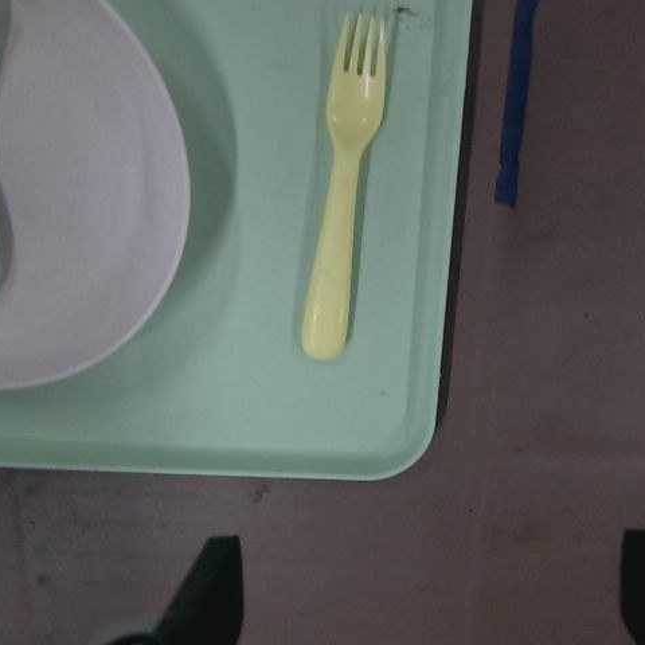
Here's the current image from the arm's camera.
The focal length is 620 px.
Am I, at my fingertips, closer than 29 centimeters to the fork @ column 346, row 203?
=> yes
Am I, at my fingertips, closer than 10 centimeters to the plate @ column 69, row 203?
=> no
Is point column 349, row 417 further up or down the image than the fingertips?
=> up
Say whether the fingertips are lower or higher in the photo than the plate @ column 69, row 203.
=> lower
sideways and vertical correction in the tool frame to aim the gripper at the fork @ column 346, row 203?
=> left: 3.0 centimeters; up: 10.0 centimeters
